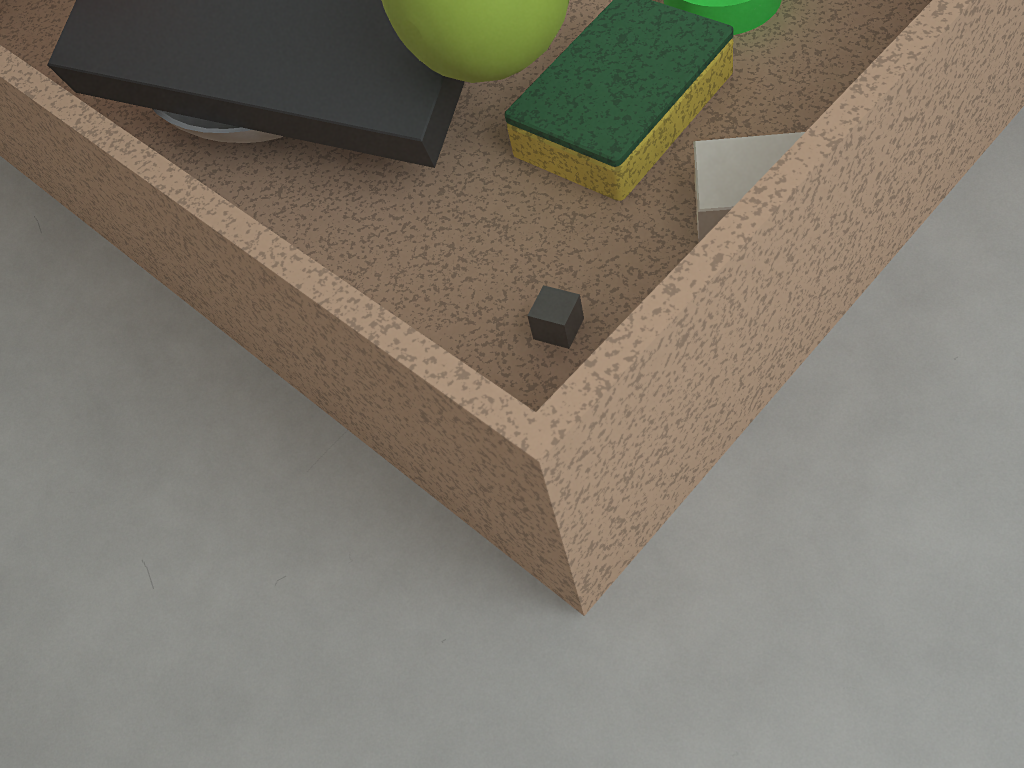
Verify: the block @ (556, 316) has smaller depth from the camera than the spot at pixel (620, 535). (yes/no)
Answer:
No
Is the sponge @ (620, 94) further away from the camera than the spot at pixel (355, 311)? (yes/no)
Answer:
Yes
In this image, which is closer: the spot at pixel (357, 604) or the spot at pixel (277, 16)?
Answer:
The spot at pixel (357, 604)
